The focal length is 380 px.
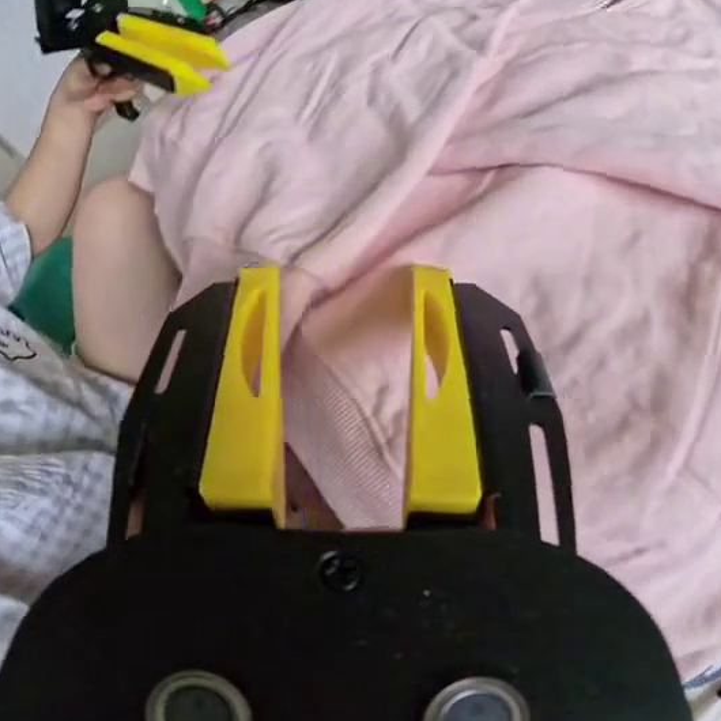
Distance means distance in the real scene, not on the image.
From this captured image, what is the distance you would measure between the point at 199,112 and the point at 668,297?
38.8 cm

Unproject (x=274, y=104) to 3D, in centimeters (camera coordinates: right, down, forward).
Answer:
(-7.1, -20.3, 25.4)

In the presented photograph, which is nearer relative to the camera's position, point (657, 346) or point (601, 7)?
point (657, 346)

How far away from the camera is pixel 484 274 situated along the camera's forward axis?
17.4cm

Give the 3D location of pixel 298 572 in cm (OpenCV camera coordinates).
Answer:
(-0.8, 3.1, 5.1)

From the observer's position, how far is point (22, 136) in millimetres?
1506

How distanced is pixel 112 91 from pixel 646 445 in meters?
0.472

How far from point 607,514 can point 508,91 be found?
23.7 cm

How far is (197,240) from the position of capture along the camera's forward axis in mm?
248

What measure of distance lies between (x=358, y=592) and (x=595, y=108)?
25.5 centimetres

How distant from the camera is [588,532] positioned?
0.127 meters

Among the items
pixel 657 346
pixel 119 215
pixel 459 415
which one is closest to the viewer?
pixel 459 415

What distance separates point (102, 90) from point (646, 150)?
44.8 cm

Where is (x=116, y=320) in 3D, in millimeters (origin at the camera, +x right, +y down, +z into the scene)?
(-305, -37, 418)

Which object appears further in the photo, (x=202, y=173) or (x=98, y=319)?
(x=98, y=319)

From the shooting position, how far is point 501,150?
179 millimetres

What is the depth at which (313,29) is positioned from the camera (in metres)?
0.272

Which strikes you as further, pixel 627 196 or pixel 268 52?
pixel 268 52

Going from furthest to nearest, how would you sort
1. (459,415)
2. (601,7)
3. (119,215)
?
1. (119,215)
2. (601,7)
3. (459,415)

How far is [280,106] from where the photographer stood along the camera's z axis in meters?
0.251

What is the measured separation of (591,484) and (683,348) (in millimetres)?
70

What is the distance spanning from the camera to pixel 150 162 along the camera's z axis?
1.072ft

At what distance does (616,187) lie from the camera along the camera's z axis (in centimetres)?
16.2
